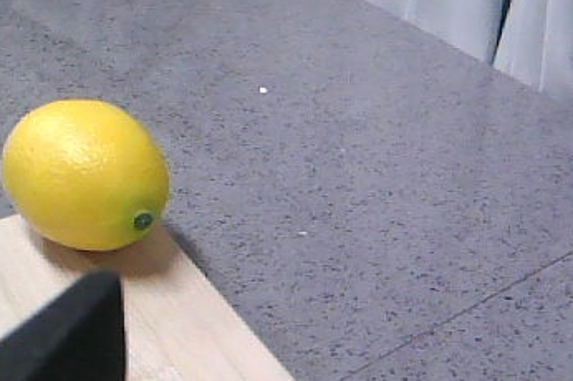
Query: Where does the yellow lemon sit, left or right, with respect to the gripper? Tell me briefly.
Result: Easy: left.
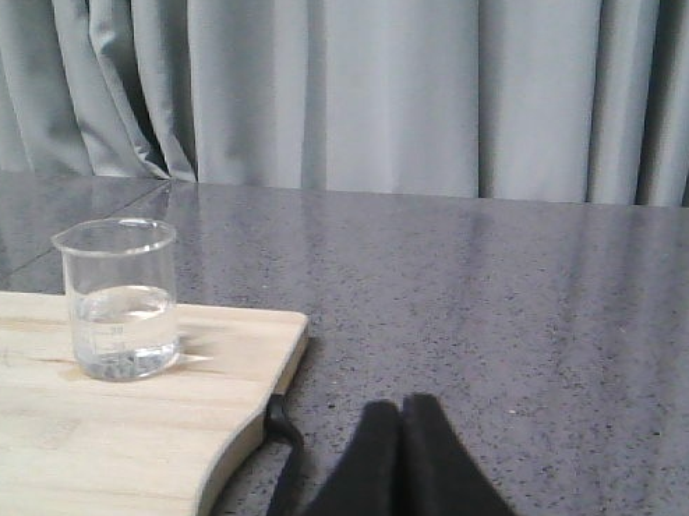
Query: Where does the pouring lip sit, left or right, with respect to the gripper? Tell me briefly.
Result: Easy: left.
